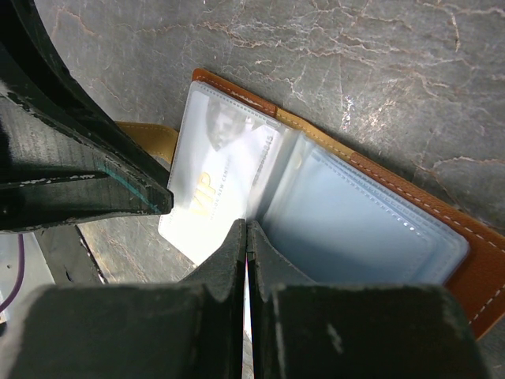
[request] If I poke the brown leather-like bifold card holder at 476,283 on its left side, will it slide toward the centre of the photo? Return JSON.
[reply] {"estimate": "no"}
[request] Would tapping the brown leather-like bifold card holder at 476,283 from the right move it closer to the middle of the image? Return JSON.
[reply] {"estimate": "yes"}
